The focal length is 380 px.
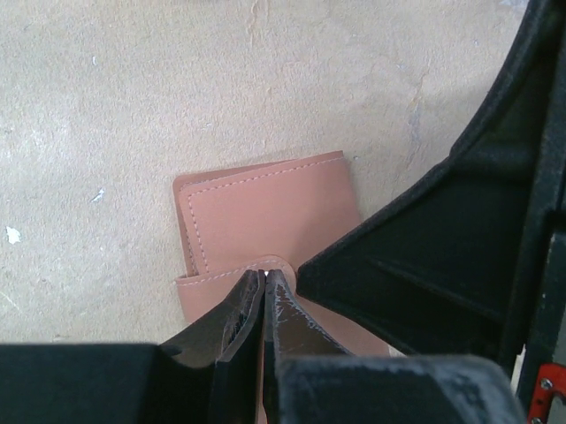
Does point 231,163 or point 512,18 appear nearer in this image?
point 231,163

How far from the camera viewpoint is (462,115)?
0.195 m

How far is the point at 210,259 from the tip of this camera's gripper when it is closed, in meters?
0.028

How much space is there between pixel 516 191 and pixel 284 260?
0.094 m

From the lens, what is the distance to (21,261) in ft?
0.510

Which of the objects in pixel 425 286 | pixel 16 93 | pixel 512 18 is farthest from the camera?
pixel 512 18

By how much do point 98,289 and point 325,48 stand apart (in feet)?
0.495

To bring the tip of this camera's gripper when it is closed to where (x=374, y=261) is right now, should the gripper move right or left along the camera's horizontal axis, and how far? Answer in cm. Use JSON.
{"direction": "right", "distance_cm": 3.7}

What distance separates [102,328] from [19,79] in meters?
0.110

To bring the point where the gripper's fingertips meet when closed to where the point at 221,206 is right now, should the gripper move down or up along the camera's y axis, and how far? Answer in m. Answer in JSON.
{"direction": "up", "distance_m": 0.029}

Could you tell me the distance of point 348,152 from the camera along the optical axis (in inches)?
7.20

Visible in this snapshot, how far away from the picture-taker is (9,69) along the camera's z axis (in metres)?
0.158

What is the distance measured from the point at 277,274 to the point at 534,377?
3.12 inches

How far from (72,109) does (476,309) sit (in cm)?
16.9

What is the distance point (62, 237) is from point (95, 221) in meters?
0.015

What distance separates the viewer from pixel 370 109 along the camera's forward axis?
186 mm

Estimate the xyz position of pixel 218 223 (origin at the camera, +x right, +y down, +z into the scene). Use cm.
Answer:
(-2.7, 0.5, 16.2)

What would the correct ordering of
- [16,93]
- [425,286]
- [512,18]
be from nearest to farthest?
[425,286] < [16,93] < [512,18]

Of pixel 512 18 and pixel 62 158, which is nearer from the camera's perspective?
pixel 62 158

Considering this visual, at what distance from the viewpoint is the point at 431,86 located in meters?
0.192

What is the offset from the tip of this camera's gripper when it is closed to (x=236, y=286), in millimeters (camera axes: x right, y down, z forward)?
(-8, -2, -26)

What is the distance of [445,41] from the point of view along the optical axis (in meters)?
0.195

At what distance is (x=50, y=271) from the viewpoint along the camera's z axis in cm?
15.7

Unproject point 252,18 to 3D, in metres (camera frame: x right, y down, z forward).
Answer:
(-0.014, -0.090, 0.177)

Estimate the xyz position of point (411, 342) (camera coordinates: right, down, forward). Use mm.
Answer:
(41, 42, 121)

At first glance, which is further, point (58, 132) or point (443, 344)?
point (58, 132)

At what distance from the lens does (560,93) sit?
0.252 ft
